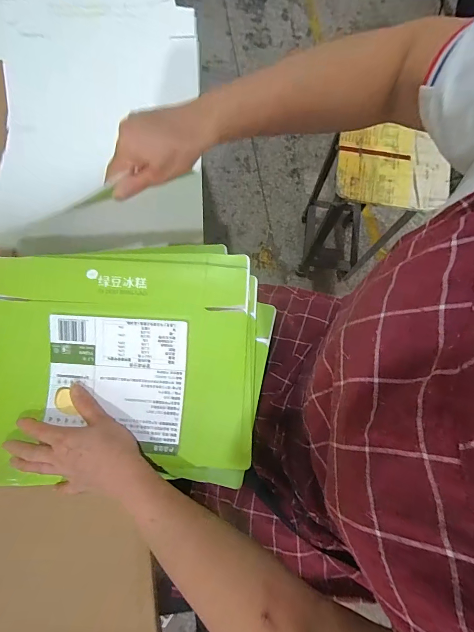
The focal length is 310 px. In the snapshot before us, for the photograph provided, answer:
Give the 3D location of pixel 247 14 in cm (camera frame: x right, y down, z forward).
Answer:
(4.3, -127.7, 141.1)

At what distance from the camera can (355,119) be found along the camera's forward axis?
13.16 inches

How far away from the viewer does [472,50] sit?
22.4cm

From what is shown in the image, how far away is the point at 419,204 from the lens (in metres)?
0.653

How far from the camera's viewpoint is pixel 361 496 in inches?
6.37

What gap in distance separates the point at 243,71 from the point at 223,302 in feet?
4.766

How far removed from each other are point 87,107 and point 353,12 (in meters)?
1.554

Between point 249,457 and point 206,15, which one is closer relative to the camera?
point 249,457

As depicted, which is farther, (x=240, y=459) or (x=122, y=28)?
(x=122, y=28)

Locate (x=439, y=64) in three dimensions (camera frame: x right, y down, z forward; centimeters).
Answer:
(15.2, -18.8, 24.7)

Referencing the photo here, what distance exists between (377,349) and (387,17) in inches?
83.35

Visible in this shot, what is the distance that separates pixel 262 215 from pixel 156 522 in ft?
3.687

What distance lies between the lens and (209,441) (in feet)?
1.120

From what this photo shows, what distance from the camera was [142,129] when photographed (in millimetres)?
311

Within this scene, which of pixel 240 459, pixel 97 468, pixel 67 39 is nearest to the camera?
pixel 97 468

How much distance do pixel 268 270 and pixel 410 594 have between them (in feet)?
3.521

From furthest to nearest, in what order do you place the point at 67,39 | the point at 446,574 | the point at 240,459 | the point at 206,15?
1. the point at 206,15
2. the point at 67,39
3. the point at 240,459
4. the point at 446,574

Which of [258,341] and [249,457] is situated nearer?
[249,457]

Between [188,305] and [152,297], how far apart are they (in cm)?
4.1

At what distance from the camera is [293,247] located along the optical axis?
1193 mm

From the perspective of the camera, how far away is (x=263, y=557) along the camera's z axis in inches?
10.52

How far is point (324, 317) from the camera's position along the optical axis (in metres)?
0.440

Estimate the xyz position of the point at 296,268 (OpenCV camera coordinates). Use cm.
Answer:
(21.7, -16.9, 116.7)
